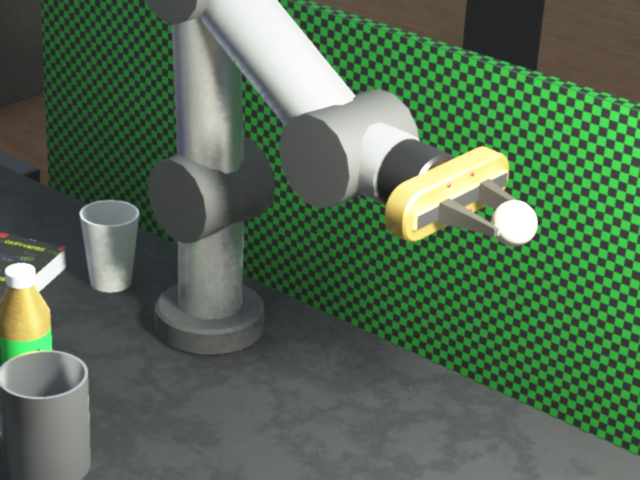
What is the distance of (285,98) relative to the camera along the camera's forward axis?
60.03 inches

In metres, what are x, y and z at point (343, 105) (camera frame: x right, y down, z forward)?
(0.024, -0.135, 1.511)

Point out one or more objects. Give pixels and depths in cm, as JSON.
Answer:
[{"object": "cup", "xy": [110, 243], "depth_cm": 181.5}]

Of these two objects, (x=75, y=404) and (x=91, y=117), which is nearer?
(x=75, y=404)

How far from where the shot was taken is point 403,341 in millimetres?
2013

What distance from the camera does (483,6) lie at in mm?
3627

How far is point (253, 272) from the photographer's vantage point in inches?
85.03

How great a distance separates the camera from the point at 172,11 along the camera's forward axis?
157.2 cm

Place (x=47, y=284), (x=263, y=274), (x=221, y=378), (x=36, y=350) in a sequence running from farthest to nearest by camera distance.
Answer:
(x=263, y=274)
(x=47, y=284)
(x=221, y=378)
(x=36, y=350)

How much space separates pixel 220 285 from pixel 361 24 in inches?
15.47

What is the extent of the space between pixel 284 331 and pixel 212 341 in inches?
4.20

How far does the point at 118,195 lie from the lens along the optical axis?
2.30 meters

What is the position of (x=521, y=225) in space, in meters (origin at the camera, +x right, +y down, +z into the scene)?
(0.186, -0.013, 1.384)

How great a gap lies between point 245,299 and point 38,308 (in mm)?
307

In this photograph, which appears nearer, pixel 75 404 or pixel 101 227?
pixel 75 404

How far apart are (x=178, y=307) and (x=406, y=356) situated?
273 mm

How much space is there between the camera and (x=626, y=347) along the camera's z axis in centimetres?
178.0

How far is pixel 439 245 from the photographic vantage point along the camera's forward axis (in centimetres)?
191.5
